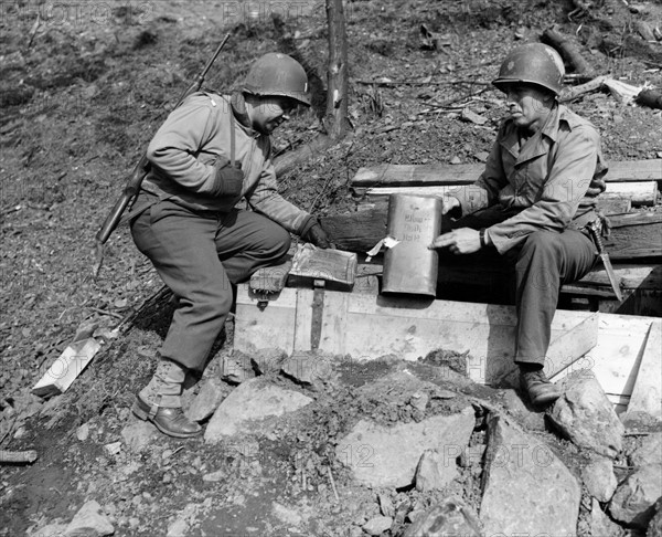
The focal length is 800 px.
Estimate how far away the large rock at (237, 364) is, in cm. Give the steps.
Endpoints: (237, 351), (237, 384)
True size ~ 22.1 cm
Size in pixels = 384 - 351 = 33 px
Distance = focal length * true size / size in pixels = 800 * 22.1 / 33 = 535.8 cm
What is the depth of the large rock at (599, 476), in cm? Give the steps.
Endpoints: (600, 456), (600, 502)
True size ~ 24.3 cm
Size in pixels = 502 - 456 = 46 px
Distance = focal length * true size / size in pixels = 800 * 24.3 / 46 = 422.6 cm
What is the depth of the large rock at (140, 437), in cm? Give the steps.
Endpoints: (126, 447), (152, 424)
True size ~ 21.4 cm
Size in pixels = sqrt((152 - 126)**2 + (447 - 424)**2) = 35 px
Distance = focal length * true size / size in pixels = 800 * 21.4 / 35 = 489.1 cm
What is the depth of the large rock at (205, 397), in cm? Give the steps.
Endpoints: (219, 379), (192, 420)
True size ~ 31.1 cm
Size in pixels = sqrt((219 - 192)**2 + (420 - 379)**2) = 49 px
Distance = focal length * true size / size in pixels = 800 * 31.1 / 49 = 507.8 cm
